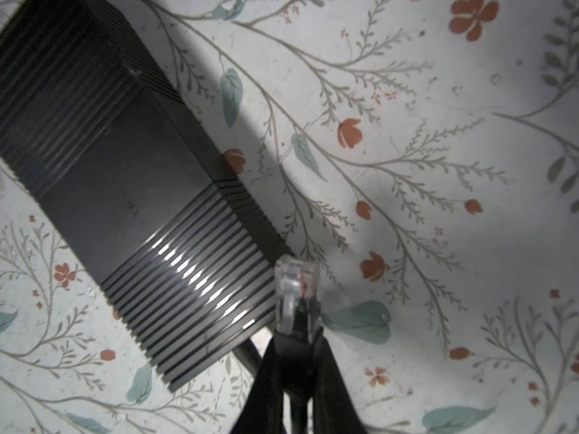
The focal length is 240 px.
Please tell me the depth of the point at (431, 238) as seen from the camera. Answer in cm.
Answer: Around 10.2 cm
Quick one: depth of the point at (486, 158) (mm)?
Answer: Around 94 mm
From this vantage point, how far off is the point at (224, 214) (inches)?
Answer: Around 3.5 in
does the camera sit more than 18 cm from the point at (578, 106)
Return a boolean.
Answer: False
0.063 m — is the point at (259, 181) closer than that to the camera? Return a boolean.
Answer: False
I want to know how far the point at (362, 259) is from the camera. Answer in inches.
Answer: Around 4.3 in
